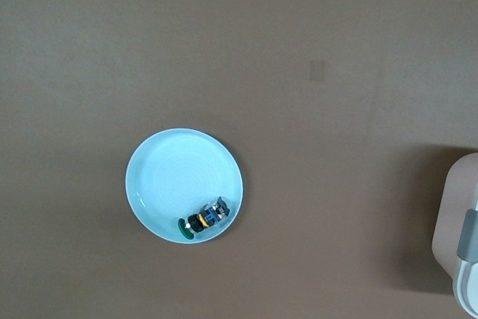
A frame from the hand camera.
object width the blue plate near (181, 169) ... 0.185m
